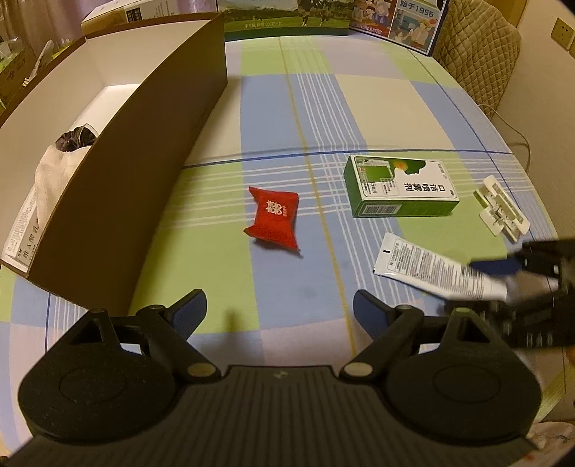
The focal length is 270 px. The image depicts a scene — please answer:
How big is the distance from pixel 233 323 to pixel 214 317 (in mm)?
16

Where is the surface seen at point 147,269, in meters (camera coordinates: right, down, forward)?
(-0.116, 0.036, 0.210)

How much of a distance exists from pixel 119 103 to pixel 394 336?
0.427 meters

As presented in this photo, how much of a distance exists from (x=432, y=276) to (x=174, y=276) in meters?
0.221

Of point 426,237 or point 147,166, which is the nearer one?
point 147,166

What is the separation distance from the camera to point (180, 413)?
0.140 feet

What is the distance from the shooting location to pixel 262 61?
14.56 inches

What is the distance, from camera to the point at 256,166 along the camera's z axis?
0.871 feet

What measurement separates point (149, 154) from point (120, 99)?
0.235 meters

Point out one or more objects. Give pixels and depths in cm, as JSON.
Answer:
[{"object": "red sachet", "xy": [274, 217], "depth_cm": 20.9}, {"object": "long brown box", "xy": [143, 151], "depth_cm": 18.0}, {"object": "white clip", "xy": [501, 210], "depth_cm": 22.4}]

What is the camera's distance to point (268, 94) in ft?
1.065

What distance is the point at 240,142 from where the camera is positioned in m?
0.281

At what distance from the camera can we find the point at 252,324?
19.4 centimetres

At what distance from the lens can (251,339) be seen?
0.188m

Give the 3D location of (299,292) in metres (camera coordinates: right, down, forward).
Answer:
(0.015, 0.050, 0.207)

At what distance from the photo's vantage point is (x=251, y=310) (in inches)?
7.84

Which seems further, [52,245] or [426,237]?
[426,237]

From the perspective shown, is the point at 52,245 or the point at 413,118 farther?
the point at 413,118
